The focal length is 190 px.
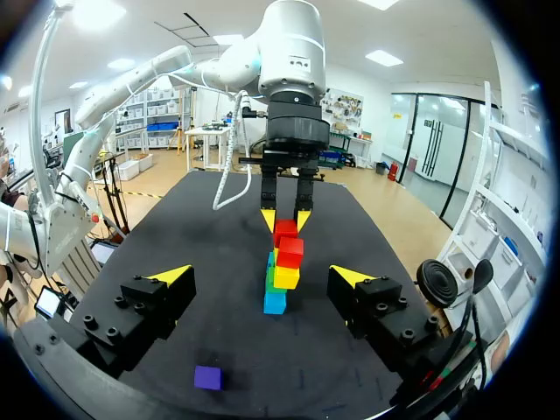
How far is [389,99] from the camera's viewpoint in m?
3.539

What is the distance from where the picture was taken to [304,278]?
32.1 cm

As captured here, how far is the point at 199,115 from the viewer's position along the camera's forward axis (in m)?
3.930

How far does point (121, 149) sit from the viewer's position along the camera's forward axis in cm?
387.9

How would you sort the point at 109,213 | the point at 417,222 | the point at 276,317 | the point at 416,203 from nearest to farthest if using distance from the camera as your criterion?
the point at 276,317, the point at 109,213, the point at 417,222, the point at 416,203

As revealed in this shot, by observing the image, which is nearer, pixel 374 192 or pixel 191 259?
pixel 191 259

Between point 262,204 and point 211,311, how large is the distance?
18.3cm

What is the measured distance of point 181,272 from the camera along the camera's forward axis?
0.293 ft

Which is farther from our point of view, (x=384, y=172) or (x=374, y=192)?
(x=384, y=172)

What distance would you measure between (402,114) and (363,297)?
5.107 m

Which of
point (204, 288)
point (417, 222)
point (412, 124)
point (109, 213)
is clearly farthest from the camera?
point (412, 124)

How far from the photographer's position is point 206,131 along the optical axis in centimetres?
214.6

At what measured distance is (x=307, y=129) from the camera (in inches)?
6.71

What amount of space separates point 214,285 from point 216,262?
5.5 cm

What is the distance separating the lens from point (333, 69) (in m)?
3.373

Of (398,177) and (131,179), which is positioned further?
(398,177)

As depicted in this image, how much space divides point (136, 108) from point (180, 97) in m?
1.515

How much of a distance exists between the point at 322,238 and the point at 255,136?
13.306 ft

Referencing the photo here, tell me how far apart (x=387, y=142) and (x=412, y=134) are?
0.980 m

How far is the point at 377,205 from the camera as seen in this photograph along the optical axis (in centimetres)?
242.6

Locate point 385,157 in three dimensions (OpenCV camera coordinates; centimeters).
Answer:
(318.8, -123.8, 417.3)

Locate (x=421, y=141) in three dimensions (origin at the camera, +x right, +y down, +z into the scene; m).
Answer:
(3.419, -1.388, 2.878)

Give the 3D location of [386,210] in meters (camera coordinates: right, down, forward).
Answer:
(1.730, 0.100, 2.303)
